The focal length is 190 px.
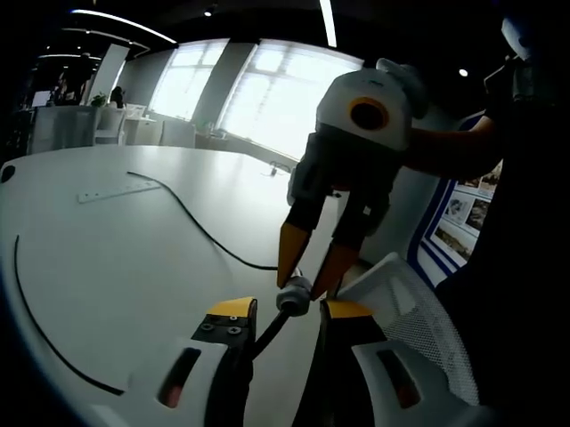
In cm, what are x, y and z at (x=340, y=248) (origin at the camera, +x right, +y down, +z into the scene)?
(3.8, 2.5, 13.4)

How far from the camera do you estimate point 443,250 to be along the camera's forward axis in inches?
52.96

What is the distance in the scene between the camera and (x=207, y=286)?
278mm

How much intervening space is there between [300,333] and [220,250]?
0.767 feet

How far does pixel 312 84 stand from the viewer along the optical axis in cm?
221.2

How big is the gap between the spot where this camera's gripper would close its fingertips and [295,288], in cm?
1.1

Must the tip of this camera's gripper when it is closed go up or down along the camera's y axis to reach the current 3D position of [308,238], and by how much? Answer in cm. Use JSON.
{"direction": "up", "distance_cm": 4.0}

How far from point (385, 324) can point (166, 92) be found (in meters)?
4.97

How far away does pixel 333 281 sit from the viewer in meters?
0.13

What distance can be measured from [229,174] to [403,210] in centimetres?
212.7

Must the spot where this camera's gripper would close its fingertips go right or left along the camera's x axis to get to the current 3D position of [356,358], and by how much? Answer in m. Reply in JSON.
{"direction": "right", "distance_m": 0.021}

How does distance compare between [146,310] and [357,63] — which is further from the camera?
[357,63]

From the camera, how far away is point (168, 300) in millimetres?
213

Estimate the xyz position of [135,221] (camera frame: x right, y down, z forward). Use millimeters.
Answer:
(-337, 13, 316)

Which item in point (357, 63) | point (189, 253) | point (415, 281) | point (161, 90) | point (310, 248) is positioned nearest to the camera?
point (415, 281)

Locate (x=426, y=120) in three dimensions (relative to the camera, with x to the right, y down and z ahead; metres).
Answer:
(1.813, -1.251, 1.755)

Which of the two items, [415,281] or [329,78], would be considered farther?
[329,78]

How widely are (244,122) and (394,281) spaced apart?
295.5 cm

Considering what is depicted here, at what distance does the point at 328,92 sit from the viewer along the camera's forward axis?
111 millimetres

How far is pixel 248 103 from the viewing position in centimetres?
254.6

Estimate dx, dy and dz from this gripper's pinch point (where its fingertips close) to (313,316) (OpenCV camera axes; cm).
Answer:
(4.3, 12.8, 19.6)

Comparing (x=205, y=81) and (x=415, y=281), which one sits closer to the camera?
(x=415, y=281)

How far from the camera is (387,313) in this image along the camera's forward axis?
0.854 ft

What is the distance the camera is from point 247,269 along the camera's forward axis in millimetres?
364

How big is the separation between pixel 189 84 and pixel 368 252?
14.682 ft

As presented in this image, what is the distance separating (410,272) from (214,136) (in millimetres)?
2830

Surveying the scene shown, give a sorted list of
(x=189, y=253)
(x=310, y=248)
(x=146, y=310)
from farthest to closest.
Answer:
(x=310, y=248) → (x=189, y=253) → (x=146, y=310)
